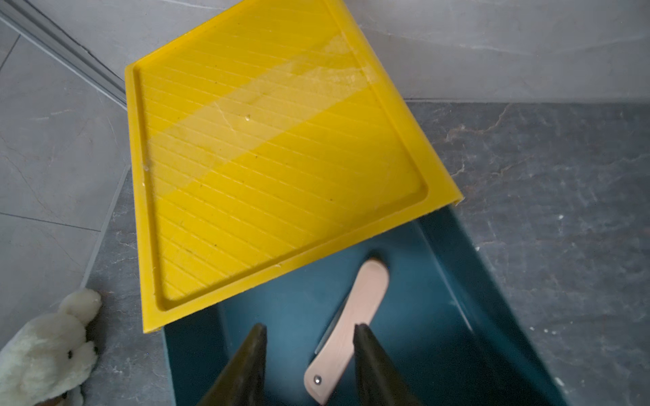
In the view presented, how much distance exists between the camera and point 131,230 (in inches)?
16.59

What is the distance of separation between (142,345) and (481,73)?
2.088 ft

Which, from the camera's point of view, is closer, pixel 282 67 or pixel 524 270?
pixel 282 67

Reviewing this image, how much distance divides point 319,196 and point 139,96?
0.555 feet

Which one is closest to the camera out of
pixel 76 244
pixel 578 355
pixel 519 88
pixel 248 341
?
pixel 248 341

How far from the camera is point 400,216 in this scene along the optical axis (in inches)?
4.47

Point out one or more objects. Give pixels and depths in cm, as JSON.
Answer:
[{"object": "open drawer", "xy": [440, 281], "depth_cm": 16.2}]

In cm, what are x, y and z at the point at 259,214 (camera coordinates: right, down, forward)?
(-3.1, 0.6, 13.2)

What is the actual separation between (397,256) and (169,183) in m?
0.169

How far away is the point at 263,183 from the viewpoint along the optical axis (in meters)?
0.137

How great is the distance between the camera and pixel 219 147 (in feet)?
0.497

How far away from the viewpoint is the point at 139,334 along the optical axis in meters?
0.364

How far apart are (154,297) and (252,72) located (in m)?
0.148

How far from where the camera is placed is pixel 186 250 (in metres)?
0.137

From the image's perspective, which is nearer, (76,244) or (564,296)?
(564,296)

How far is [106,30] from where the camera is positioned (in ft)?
1.256

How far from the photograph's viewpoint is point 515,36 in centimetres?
27.4

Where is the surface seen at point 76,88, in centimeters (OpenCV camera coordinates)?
(-45.9, -20.9, 44.1)
